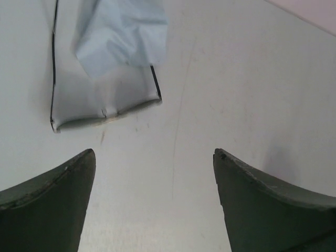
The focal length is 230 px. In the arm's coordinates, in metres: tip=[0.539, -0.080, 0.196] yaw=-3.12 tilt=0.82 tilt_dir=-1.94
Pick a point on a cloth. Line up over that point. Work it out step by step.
Cloth: at (120, 32)
Where the gripper would land: (107, 123)
Gap right in the image: about 0.020 m
Gap up in the image: about 0.121 m
Image right, in the arm's axes = (cos(yaw), sin(yaw)) = (cos(-3.12), sin(-3.12)) = (-1.000, -0.022)
Image up, in the arm's axes = (-sin(yaw), cos(yaw)) = (0.022, -1.000)
Move = gap right * image right + gap up * image up = 0.020 * (-1.000, -0.022) + 0.121 * (0.022, -1.000) = (-0.017, -0.121) m
New position = tip + move = (0.539, -0.080) + (-0.017, -0.121) = (0.522, -0.201) m
Distance to move = sqrt((-0.017)^2 + (-0.121)^2) = 0.122 m
Lined up before the move (within 0.02 m)? 0.122 >= 0.02, so no
